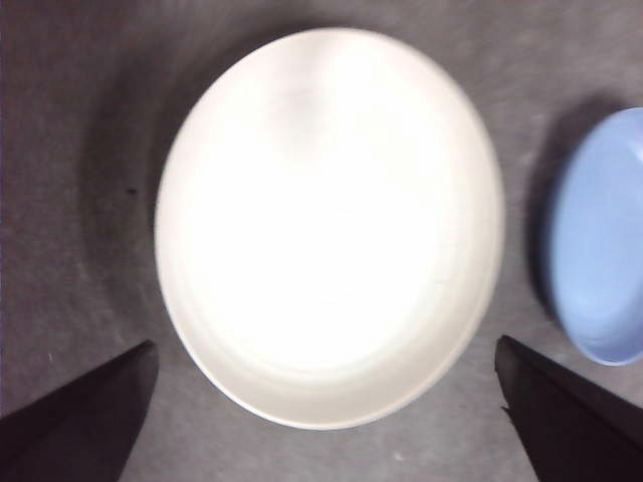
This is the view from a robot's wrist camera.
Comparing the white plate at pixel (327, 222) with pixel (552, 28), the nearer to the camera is the white plate at pixel (327, 222).
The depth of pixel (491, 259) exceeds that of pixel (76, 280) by 98 mm.
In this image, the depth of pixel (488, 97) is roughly 302 mm.
